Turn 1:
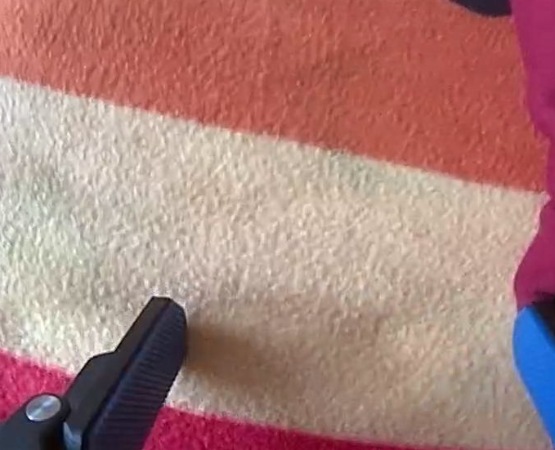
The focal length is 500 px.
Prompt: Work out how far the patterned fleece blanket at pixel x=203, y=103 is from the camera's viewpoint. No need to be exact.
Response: 14 centimetres

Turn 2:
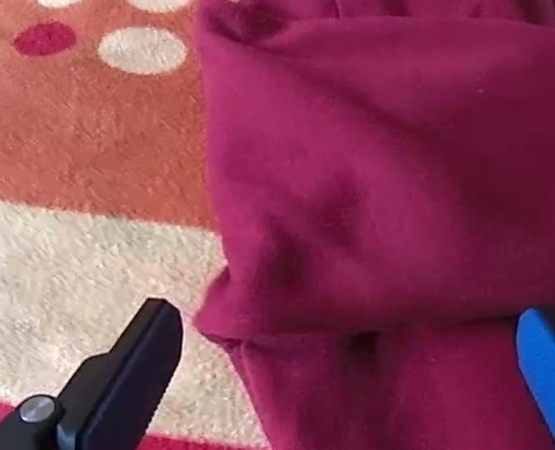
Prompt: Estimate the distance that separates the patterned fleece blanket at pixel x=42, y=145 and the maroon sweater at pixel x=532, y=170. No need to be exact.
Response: 19 centimetres

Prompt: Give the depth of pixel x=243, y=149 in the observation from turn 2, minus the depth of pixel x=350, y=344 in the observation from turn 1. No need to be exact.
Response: 4 centimetres

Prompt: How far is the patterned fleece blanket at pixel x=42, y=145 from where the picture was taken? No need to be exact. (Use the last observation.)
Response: 19 centimetres

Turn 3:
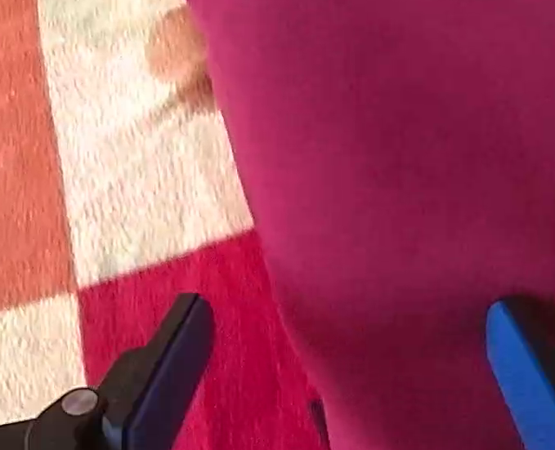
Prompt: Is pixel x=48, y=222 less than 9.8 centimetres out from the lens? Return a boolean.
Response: false

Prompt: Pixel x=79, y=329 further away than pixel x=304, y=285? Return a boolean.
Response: true

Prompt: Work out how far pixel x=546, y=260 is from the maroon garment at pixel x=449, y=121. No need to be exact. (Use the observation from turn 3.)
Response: 5 centimetres

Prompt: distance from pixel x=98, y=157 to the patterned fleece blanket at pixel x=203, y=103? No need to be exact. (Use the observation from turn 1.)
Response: 3 centimetres

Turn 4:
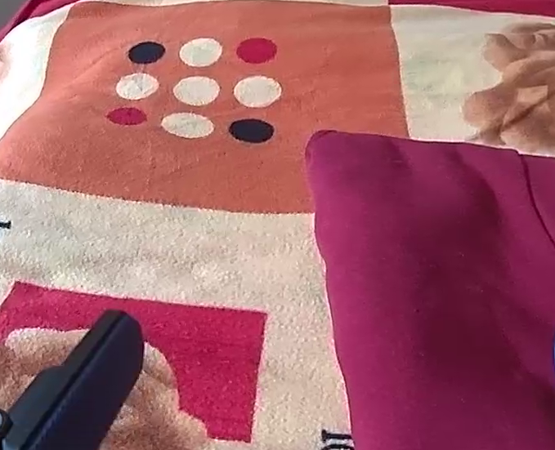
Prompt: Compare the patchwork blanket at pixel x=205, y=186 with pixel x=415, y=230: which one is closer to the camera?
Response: pixel x=415, y=230

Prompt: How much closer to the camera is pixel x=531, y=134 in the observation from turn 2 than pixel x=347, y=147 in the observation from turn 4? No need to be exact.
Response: 13 centimetres

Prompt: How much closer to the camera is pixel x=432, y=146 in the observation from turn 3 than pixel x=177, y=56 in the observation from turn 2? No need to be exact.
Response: 8 centimetres

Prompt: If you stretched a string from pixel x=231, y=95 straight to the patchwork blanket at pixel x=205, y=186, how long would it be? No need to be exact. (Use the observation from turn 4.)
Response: 10 centimetres

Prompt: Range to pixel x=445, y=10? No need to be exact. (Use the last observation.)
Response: 45 centimetres

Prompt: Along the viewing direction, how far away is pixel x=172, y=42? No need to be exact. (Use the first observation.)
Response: 15 centimetres

